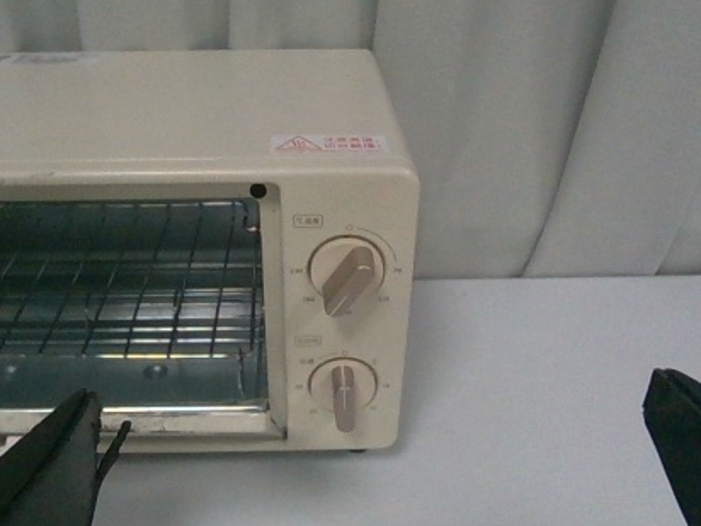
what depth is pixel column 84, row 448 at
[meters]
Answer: 0.091 m.
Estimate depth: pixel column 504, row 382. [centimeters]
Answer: 49.4 cm.
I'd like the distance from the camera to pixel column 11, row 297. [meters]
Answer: 0.463 m.
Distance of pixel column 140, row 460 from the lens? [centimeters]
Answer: 41.1 cm.
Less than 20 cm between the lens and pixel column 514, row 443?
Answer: Nope.
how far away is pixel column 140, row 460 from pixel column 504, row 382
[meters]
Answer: 0.255 m.
